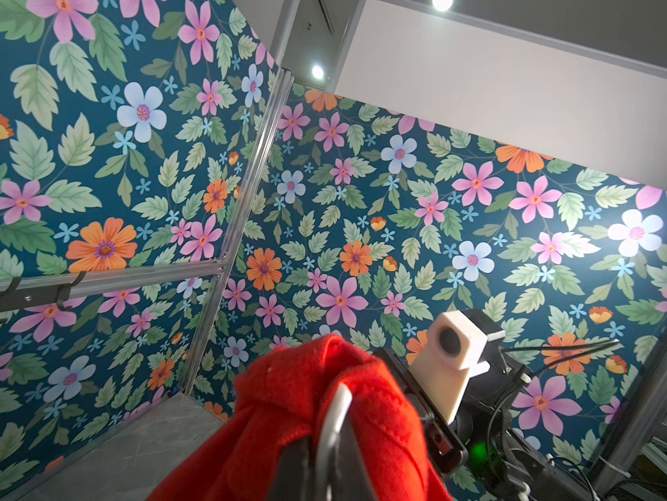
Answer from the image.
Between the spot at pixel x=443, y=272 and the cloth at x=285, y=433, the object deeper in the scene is the spot at pixel x=443, y=272.
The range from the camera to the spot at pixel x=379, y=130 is 71.3 centimeters.
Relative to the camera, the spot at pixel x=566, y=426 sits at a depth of 63.9 centimeters.
